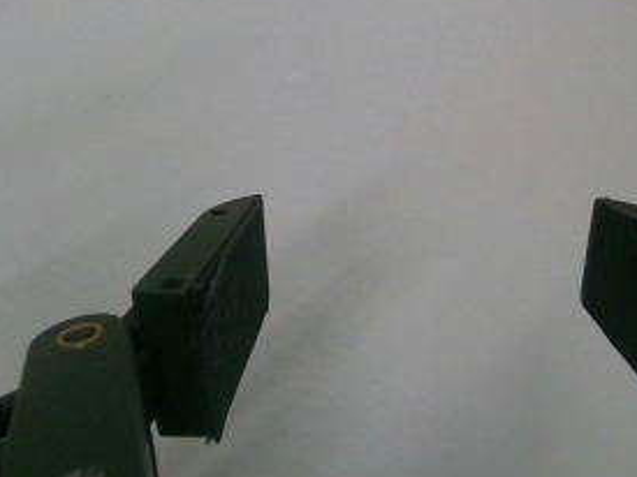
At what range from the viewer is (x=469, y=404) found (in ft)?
0.501

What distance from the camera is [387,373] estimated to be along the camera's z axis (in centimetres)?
15.2

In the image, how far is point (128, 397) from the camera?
59 mm

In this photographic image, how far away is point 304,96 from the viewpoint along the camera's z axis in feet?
0.614

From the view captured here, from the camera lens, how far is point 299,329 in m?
0.153

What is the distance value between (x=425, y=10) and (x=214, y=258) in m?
0.187

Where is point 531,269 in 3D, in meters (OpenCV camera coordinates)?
(0.078, 0.011, 0.176)

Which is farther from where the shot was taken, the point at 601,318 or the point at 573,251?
the point at 573,251

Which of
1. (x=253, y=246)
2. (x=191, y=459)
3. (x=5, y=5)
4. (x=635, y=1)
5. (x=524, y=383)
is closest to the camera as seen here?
(x=253, y=246)

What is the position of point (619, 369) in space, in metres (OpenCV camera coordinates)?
(0.106, 0.046, 0.166)

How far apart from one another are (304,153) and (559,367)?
4.48 inches

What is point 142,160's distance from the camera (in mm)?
165

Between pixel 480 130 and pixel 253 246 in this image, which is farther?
pixel 480 130

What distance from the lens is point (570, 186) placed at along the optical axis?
19.5cm

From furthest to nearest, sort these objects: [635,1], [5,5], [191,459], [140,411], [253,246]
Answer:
1. [635,1]
2. [5,5]
3. [191,459]
4. [253,246]
5. [140,411]

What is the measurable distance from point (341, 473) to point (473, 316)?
6.5 cm

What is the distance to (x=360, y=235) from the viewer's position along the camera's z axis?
16.9 centimetres

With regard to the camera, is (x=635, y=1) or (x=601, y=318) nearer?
(x=601, y=318)

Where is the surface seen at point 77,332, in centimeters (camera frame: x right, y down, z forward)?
(-3.3, 1.3, 7.3)

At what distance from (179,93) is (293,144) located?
4.2 cm

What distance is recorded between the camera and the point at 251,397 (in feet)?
0.470

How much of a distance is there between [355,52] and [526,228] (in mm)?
97

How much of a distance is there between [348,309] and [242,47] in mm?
106
